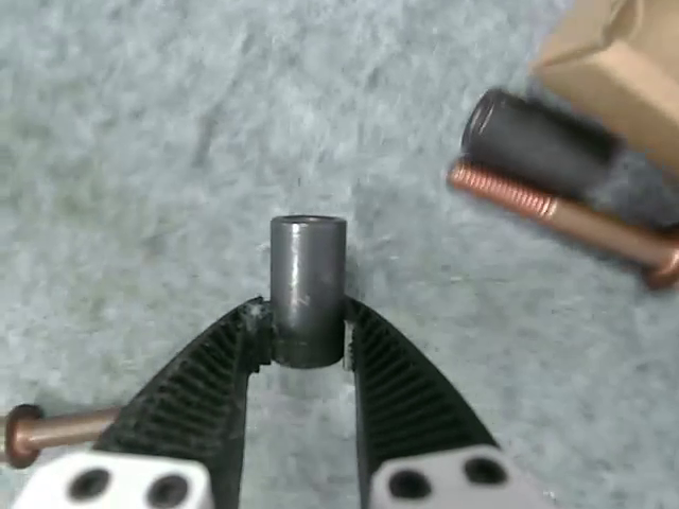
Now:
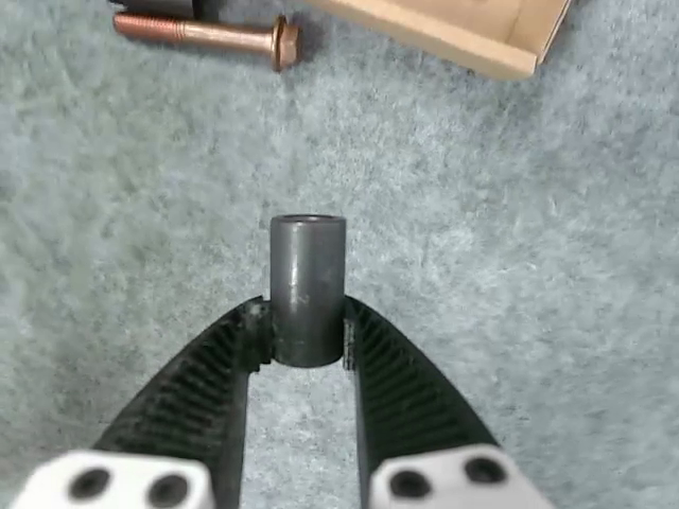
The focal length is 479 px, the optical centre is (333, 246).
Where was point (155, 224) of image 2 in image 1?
hidden
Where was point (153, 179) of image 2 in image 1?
hidden
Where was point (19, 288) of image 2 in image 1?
hidden
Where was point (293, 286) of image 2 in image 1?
moved
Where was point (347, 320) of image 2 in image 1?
on the gripper
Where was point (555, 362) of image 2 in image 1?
out of view
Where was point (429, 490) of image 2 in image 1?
on the gripper
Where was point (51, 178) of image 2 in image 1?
hidden
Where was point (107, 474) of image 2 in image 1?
on the gripper
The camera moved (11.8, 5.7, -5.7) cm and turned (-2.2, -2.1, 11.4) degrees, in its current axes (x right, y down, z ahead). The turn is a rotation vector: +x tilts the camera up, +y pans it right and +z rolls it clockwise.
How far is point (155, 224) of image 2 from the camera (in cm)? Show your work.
In image 1: hidden, so can't triangulate
Estimated depth ≈ 21.9 cm
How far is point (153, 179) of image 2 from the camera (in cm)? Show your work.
In image 1: hidden, so can't triangulate
Estimated depth ≈ 21.3 cm
